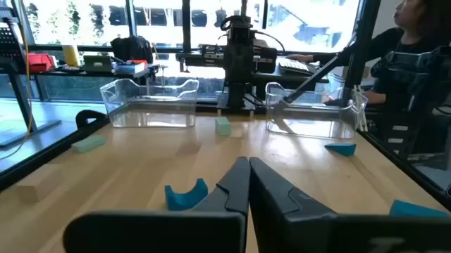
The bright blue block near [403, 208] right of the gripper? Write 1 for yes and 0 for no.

1

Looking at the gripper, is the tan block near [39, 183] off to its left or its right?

left

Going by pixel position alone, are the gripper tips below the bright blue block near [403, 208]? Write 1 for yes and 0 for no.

0

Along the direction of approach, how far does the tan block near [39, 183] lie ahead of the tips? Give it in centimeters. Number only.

20.4

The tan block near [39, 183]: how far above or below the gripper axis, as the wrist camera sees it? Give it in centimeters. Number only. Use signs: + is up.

-14.4

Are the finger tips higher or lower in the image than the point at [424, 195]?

higher

